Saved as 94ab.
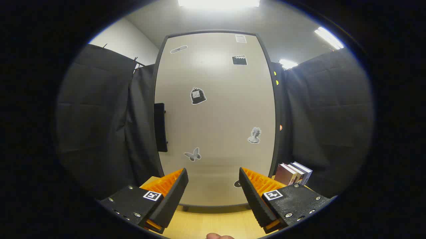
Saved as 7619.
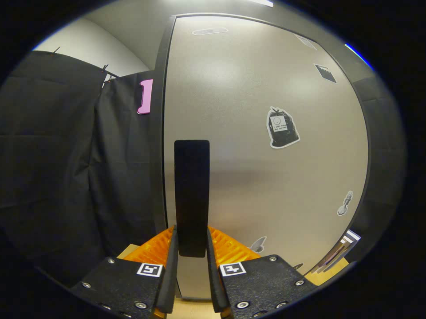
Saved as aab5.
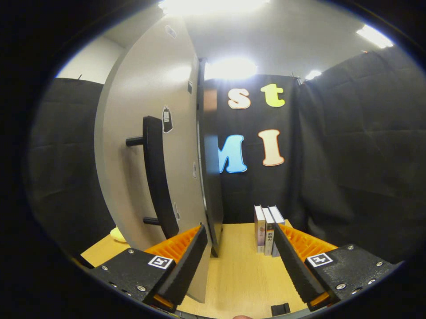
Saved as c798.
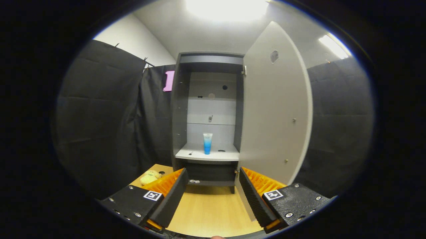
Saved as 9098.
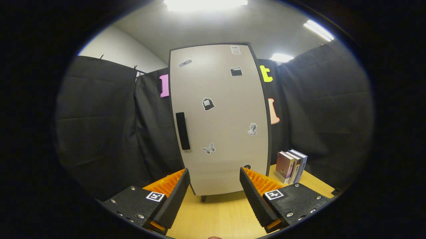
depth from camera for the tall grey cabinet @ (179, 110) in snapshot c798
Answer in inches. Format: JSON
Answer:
{"result_in": 22.7}
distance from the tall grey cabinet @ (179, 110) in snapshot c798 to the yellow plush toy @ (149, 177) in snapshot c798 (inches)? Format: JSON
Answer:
{"result_in": 21.2}
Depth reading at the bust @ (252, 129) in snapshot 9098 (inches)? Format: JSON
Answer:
{"result_in": 13.9}
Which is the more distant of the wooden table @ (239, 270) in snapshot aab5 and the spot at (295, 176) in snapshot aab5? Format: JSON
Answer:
{"result": "spot at (295, 176) in snapshot aab5"}
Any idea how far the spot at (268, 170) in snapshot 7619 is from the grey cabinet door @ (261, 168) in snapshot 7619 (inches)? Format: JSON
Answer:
{"result_in": 0.3}
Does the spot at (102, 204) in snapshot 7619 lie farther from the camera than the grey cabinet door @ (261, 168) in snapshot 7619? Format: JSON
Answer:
{"result": true}
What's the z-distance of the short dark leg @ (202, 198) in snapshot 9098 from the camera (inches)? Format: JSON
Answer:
{"result_in": 18.6}
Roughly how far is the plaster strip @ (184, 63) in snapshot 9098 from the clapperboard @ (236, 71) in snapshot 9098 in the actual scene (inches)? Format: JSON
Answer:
{"result_in": 7.4}
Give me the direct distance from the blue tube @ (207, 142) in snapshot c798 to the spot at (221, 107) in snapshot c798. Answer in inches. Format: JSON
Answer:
{"result_in": 12.9}
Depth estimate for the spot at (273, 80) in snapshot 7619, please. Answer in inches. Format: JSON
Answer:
{"result_in": 5.9}
